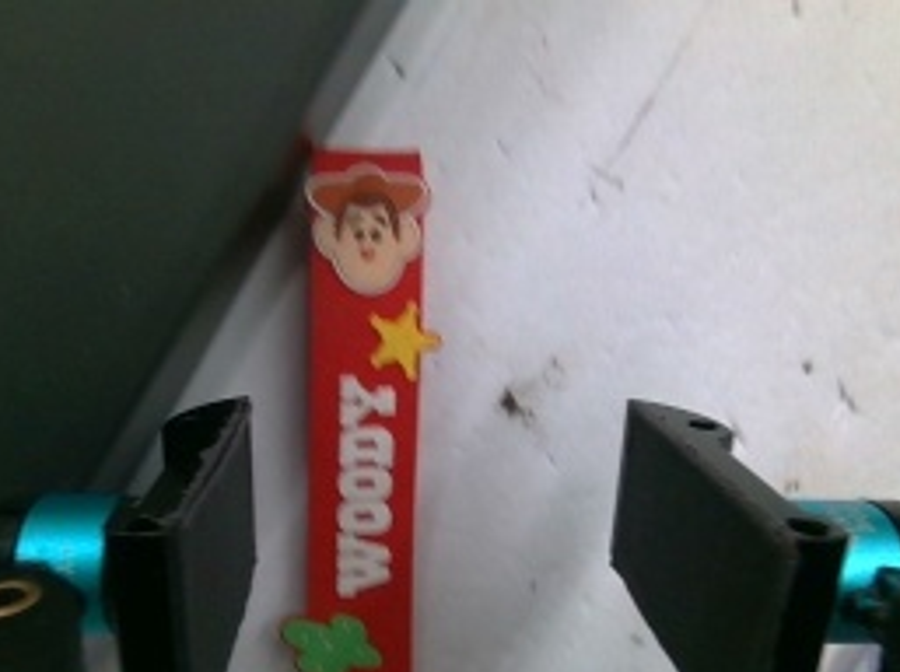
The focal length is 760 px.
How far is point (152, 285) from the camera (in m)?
0.119
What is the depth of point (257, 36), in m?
0.121
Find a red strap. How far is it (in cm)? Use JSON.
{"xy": [365, 187], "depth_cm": 10.7}
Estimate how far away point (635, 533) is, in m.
0.096
